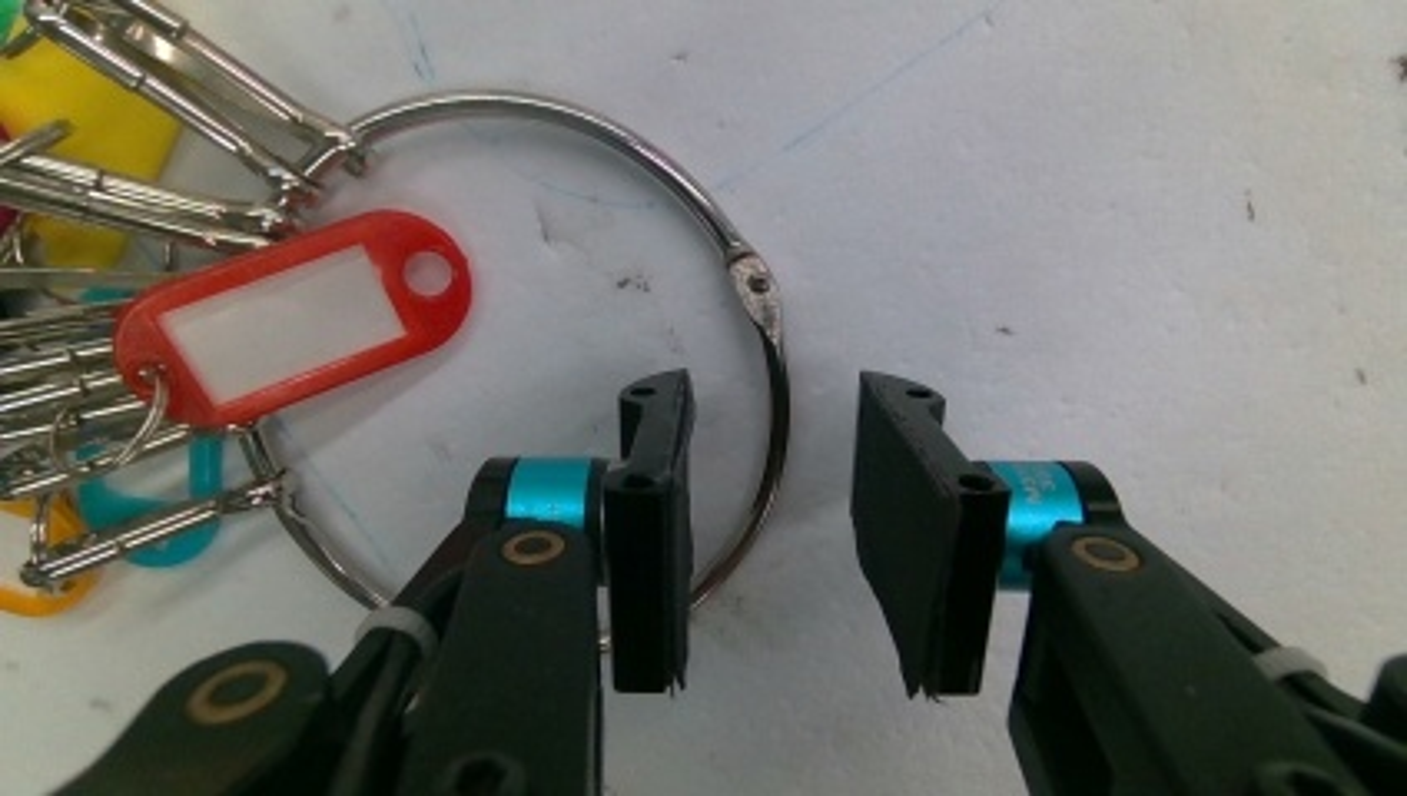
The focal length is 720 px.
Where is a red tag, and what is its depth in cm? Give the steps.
Position in the image: (257, 333)
Edges: (126, 381), (463, 259)
Size in the image = √((463 - 126)² + (381 - 259)²) = 358 px
Physical size ≈ 4.8 cm
Distance = focal length × physical size / size in the image = 720 × 4.8 / 358 = 9.7 cm
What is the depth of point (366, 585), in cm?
11.9
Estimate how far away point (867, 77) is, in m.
0.102
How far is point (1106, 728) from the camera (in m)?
0.055
